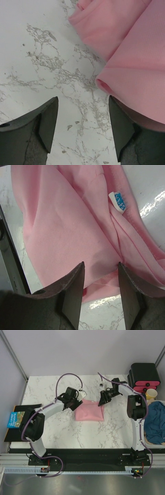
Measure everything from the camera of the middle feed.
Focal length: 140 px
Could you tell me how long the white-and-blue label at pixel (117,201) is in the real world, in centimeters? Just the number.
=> 2.4
